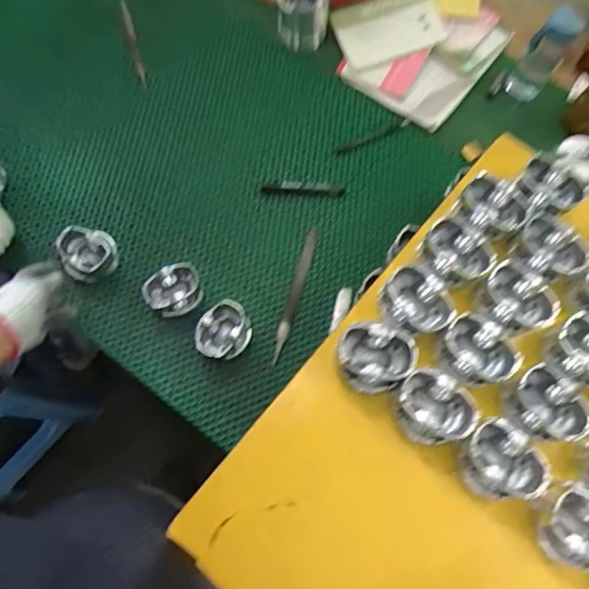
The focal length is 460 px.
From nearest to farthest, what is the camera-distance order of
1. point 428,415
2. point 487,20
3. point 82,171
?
point 428,415 < point 82,171 < point 487,20

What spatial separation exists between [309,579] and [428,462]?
0.173 m

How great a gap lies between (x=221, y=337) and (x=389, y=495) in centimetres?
32.6

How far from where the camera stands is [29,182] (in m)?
0.763

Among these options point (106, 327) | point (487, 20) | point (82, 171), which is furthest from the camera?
point (487, 20)

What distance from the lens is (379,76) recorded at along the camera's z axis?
856 millimetres

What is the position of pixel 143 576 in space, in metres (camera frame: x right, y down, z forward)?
(-0.115, 0.214, 0.346)

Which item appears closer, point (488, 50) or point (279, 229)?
point (279, 229)

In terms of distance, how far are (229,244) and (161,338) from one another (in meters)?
0.188

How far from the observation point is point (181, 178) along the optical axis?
791 mm

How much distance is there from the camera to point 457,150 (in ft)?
2.719

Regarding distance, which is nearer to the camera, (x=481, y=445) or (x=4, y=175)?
(x=481, y=445)

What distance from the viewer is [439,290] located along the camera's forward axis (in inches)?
20.70

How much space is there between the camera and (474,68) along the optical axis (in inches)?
33.94

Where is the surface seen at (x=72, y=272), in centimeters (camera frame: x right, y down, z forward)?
(-33.6, -3.3, 68.9)

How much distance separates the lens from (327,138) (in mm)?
823

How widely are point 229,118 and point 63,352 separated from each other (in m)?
0.742

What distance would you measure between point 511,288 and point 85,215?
0.646 m

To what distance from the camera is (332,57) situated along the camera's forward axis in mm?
860

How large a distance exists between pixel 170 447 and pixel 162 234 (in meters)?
0.967

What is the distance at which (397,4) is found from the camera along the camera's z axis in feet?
2.839

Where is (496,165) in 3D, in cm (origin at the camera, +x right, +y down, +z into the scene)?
(27.6, -17.7, 62.3)

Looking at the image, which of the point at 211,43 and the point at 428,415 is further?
the point at 211,43
